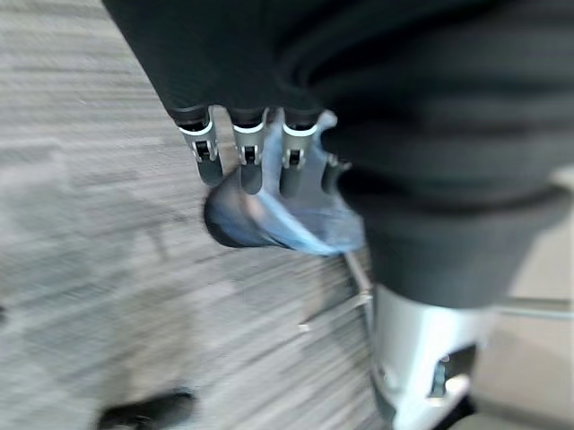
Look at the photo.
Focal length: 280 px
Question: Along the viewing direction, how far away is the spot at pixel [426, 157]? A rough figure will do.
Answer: 0.05 meters

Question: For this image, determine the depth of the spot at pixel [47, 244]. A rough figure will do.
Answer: 0.48 meters

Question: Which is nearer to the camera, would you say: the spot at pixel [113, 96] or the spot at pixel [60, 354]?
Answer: The spot at pixel [60, 354]

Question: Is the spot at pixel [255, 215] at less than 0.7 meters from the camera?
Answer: Yes

